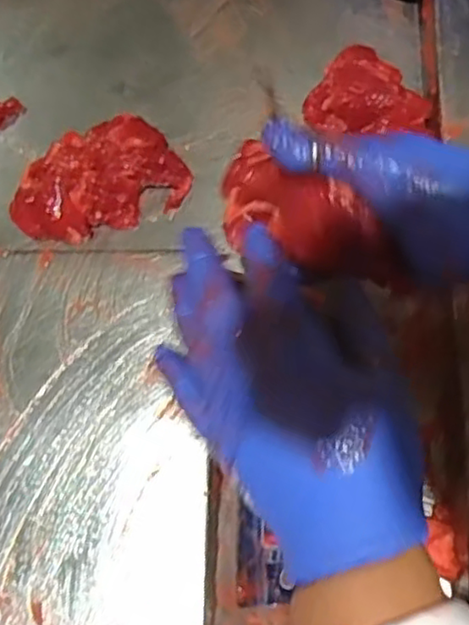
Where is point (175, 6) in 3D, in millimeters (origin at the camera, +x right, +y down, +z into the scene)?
(-53, -286, 628)

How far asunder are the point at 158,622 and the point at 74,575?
0.051 m

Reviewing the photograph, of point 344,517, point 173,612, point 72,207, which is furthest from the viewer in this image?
point 72,207

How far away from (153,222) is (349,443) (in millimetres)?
338

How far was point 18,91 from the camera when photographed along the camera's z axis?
1.994 ft

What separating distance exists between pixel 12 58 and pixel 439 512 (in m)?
0.527

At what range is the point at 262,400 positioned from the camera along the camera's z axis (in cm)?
28.6

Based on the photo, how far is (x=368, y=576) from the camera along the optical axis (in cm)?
25.6

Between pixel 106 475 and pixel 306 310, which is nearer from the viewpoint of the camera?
pixel 306 310

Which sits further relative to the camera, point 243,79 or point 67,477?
point 243,79

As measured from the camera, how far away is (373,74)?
0.541 m

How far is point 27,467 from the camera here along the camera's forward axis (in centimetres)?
38.1

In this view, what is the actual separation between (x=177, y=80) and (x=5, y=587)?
1.417 ft

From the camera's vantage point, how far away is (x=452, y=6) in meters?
0.546

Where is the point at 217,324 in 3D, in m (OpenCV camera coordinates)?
(-0.008, 0.006, 0.321)

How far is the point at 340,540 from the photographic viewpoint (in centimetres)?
26.4

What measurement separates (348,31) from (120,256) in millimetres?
339

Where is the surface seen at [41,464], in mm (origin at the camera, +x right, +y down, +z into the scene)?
(-105, 84, 381)

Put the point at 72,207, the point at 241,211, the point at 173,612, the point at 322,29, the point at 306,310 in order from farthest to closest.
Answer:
1. the point at 322,29
2. the point at 72,207
3. the point at 241,211
4. the point at 173,612
5. the point at 306,310

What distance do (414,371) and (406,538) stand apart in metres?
0.241

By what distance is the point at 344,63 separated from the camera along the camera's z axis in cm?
55.7

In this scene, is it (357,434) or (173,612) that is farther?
(173,612)

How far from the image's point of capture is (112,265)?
41.1 centimetres
